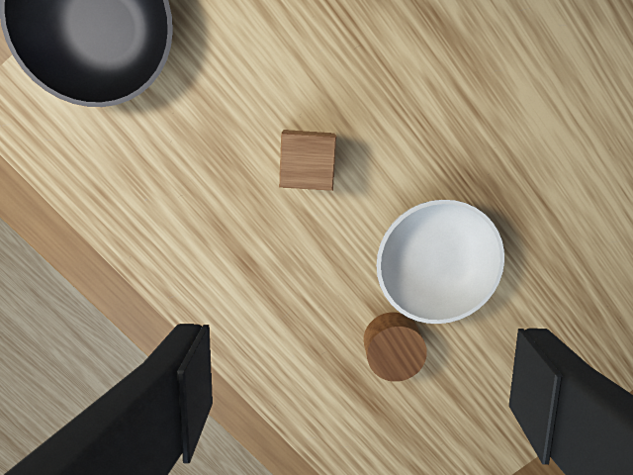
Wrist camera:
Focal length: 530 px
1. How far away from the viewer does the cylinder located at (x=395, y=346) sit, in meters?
Maybe 0.392 meters.
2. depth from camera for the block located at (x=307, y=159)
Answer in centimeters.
The depth is 34.8 centimeters.
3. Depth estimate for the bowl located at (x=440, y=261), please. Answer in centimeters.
Looks like 40.0 centimeters.
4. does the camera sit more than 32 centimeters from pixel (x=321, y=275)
yep
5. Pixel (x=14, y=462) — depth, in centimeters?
That's 136.3 centimeters.
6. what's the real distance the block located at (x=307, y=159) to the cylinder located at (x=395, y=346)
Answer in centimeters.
It comes to 15.4 centimeters.
